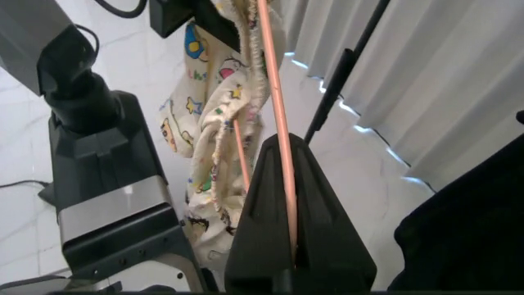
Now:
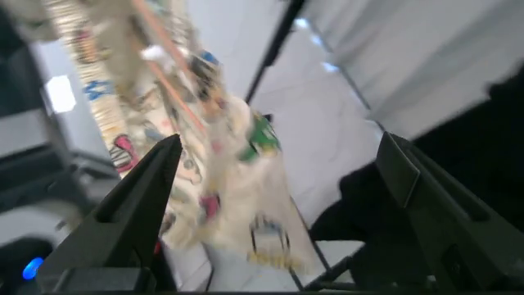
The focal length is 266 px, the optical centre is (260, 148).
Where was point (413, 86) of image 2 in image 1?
[451, 139]
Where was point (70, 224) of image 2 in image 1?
[186, 275]
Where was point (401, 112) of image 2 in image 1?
[444, 166]
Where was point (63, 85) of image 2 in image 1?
hidden
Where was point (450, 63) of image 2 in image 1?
[486, 114]
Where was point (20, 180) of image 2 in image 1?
[142, 238]
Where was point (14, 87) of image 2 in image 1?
[138, 160]
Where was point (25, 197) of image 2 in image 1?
[146, 253]
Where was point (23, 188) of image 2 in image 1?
[144, 245]
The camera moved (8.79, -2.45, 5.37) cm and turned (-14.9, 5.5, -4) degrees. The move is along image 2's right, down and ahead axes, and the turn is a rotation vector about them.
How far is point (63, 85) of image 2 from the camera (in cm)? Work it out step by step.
Same point in image 1: hidden, so can't triangulate
Depth ≈ 106.5 cm
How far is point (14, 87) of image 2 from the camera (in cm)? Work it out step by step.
Same point in image 1: (138, 160)
Lens distortion: too large to triangulate
Depth ≈ 34.2 cm
